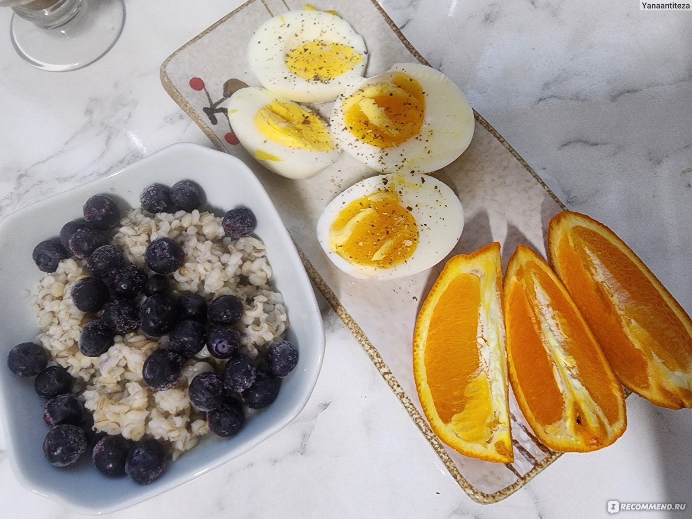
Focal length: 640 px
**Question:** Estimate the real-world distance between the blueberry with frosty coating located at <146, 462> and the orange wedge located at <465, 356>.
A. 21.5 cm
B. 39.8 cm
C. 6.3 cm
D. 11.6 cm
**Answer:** D

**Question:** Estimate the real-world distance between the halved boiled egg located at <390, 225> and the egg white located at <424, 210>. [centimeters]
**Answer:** 1.5 cm

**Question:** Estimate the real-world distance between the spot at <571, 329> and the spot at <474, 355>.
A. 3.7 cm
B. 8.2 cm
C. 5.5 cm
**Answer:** A

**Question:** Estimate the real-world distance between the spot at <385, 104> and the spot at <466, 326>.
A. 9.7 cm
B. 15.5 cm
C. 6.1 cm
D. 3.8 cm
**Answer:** A

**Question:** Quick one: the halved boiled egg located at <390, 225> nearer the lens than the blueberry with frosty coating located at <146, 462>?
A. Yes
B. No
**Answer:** B

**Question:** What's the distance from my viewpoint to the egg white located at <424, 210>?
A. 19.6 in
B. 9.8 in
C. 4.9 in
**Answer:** B

